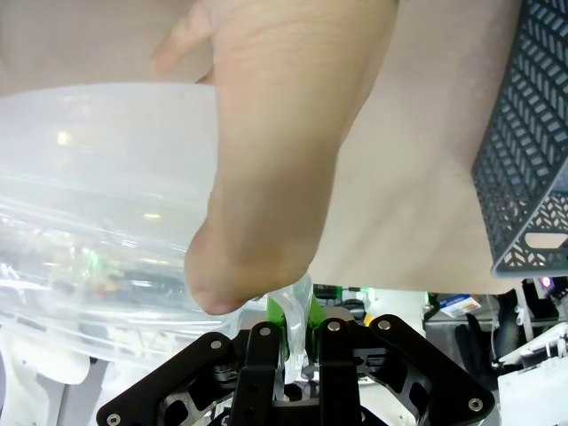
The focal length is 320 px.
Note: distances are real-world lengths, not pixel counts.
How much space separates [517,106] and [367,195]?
20.3cm

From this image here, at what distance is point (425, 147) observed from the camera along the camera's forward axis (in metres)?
0.311

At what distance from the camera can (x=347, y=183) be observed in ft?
1.190

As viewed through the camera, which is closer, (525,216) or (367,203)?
(525,216)

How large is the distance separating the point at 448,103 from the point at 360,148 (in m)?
0.103

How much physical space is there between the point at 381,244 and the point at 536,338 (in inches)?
55.20

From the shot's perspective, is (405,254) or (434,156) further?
(405,254)

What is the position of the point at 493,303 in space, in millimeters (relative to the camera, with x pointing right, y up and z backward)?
(1677, -669, -2142)

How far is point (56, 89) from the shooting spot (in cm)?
25.7

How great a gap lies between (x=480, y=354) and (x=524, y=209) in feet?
8.186

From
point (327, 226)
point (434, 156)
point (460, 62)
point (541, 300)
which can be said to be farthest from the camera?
point (541, 300)

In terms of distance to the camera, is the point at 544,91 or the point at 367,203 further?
the point at 367,203

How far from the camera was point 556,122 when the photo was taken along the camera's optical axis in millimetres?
168

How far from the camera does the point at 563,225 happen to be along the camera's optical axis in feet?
0.985

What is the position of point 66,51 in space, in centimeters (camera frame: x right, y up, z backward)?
(-22.0, 17.0, -23.9)

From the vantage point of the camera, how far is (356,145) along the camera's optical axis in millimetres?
321

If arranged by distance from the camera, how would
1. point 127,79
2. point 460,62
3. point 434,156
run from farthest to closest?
point 434,156 → point 127,79 → point 460,62

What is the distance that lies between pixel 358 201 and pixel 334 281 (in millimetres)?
208

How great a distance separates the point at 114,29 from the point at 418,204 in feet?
1.270

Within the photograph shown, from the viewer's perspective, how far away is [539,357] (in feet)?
3.833

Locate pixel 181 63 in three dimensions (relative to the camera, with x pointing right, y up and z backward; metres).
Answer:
(-0.093, 0.141, -0.258)

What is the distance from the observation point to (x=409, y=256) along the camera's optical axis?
0.473 metres

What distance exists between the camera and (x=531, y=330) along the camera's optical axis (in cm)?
126.2
